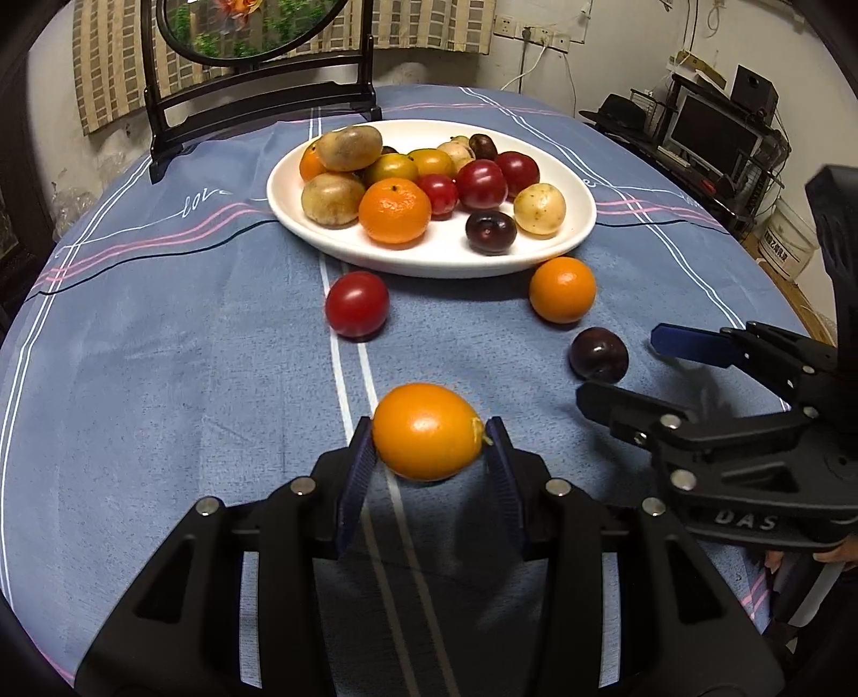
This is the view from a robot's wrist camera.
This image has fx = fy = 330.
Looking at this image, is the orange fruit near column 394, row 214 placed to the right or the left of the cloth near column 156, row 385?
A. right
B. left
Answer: A.
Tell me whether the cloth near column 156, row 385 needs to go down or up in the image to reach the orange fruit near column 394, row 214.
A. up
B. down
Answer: A.
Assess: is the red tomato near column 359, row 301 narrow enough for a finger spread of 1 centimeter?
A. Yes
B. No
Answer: B.
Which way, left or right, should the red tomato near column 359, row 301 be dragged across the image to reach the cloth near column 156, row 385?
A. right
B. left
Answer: B.
